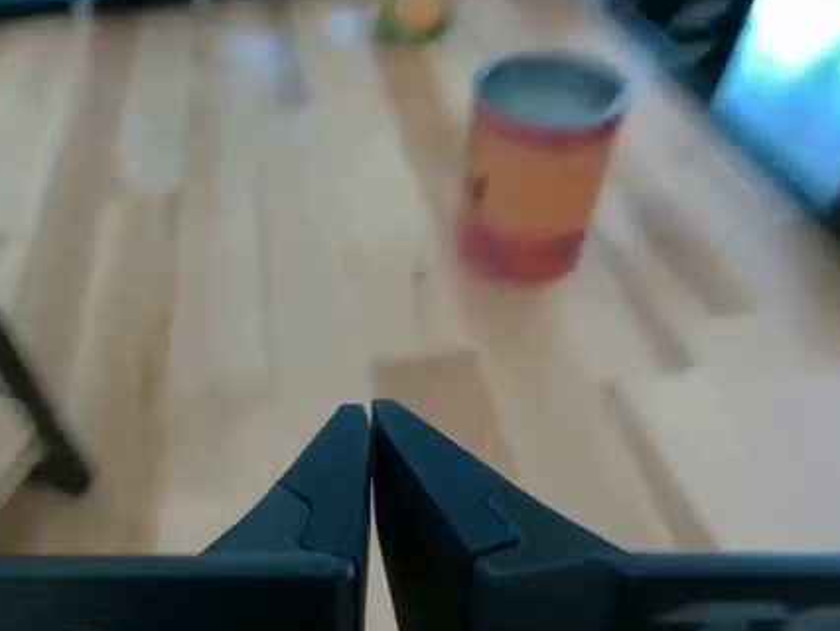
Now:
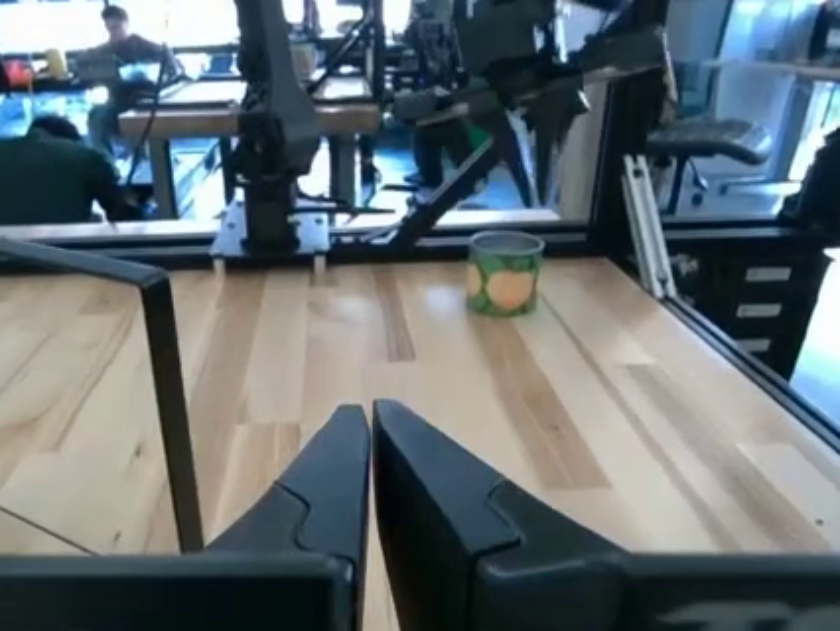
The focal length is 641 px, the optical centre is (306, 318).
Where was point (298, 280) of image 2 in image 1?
[180, 18]
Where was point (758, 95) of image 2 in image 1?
out of view
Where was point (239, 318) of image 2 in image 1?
[110, 70]
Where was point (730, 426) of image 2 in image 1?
[655, 147]
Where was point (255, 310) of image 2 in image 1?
[129, 61]
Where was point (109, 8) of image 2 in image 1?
out of view
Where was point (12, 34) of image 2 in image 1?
out of view
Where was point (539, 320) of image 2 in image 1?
[457, 41]
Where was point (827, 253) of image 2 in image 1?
out of view
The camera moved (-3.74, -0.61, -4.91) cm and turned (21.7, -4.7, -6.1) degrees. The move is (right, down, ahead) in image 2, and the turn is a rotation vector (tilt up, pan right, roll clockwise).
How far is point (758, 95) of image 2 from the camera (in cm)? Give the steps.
Match in image 1: out of view, so can't triangulate
Depth ≈ 336.9 cm
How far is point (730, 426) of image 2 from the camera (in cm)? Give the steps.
Match in image 1: (655, 147)
Lens distortion: small
Without the rotation = (655, 147) rotated by (-21.7, 4.7, 6.1) degrees = (724, 434)
Shift in y = 434 − 426 = 8 px, too small to triangulate
Depth ≈ 40.6 cm
